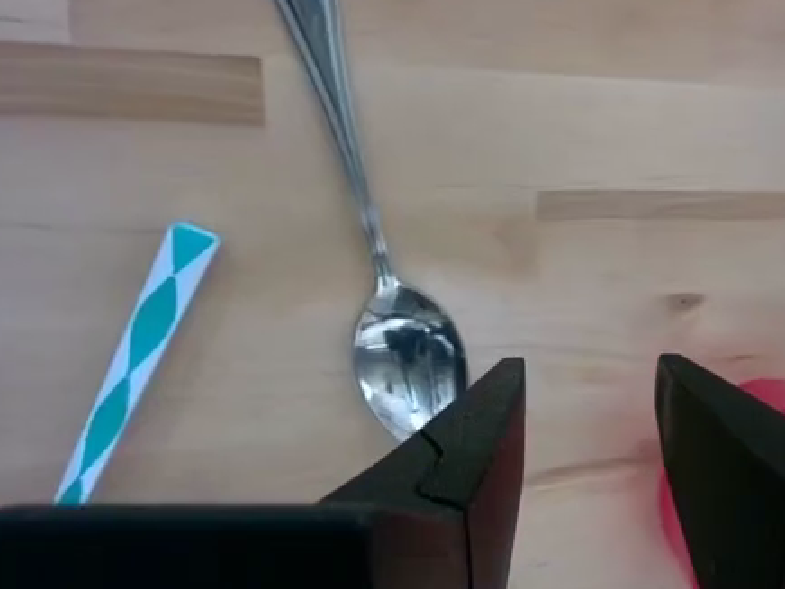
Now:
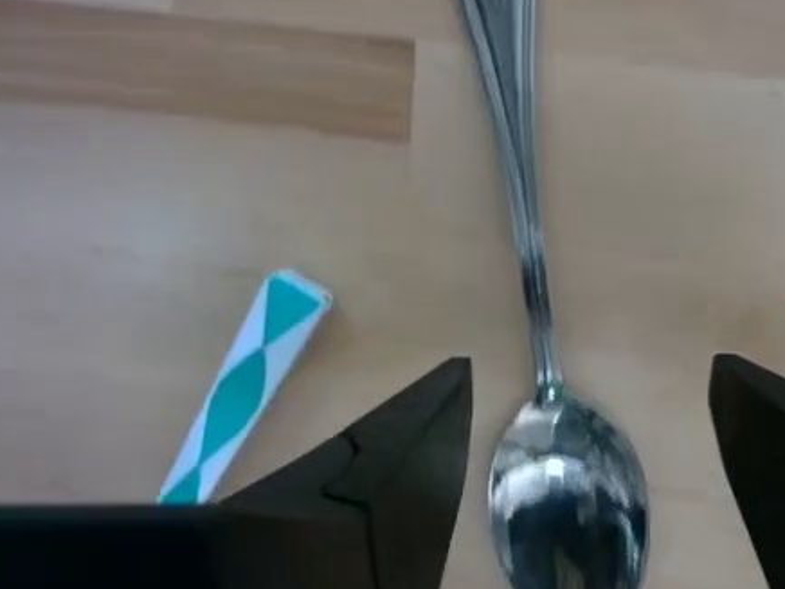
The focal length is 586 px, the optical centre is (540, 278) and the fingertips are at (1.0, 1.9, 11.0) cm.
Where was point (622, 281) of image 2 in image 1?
[425, 207]
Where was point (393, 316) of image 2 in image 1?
[266, 246]
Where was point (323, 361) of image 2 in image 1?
[217, 284]
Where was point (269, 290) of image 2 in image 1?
[173, 235]
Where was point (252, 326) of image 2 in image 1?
[163, 262]
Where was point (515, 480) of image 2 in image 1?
[371, 331]
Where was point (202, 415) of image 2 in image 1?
[126, 335]
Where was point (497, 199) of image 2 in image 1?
[333, 161]
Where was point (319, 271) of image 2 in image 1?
[206, 220]
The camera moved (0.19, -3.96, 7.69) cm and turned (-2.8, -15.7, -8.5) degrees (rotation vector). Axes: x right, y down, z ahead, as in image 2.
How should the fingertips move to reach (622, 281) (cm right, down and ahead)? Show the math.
Match in image 1: (425, 207)
Lens distortion: small
Without the rotation = (425, 207) rotated by (2.8, 15.7, 8.5) degrees = (600, 175)
Disparity in y = 175 − 281 = -106 px
Pixels from centre = 175 − 278 = -103 px
Depth = (focal length × move down − pixels from centre × move ahead) ÷ disparity = (586 × (-3.96) − (-103) × 7.69) ÷ (-106) = (-2320.56 − (-792.07)) ÷ (-106) = -1528.49 ÷ (-106) = 14.4 cm
Right of the camera = (x − centre x) × depth ÷ focal length = (622 − 540) × 14.4 ÷ 586 = 2.0 cm
Down from the camera = (y − centre y) × depth ÷ focal length = (281 − 278) × 14.4 ÷ 586 = 0.1 cm
Offset = (right, down, depth) − fingertips = (2.0, 0.1, 14.4) − (1.0, 1.9, 11.0) = (1.0, -1.8, 3.4) cm
Would the fingertips close on that exact spot? no
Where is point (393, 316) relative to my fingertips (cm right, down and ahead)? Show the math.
Match in image 1: (266, 246)
Lens distortion: small
Without the rotation = (266, 246) rotated by (2.8, 15.7, 8.5) degrees = (451, 195)
Disparity in y = 195 − 316 = -121 px
Pixels from centre = 195 − 278 = -83 px
Depth = (focal length × move down − pixels from centre × move ahead) ÷ disparity = (586 × (-3.96) − (-83) × 7.69) ÷ (-121) = (-2320.56 − (-638.27)) ÷ (-121) = -1682.29 ÷ (-121) = 13.9 cm
Right of the camera = (x − centre x) × depth ÷ focal length = (393 − 540) × 13.9 ÷ 586 = -3.5 cm
Down from the camera = (y − centre y) × depth ÷ focal length = (316 − 278) × 13.9 ÷ 586 = 0.9 cm
Offset = (right, down, depth) − fingertips = (-3.5, 0.9, 13.9) − (1.0, 1.9, 11.0) = (-4.5, -1.0, 2.9) cm
Would the fingertips close on that exact spot? no
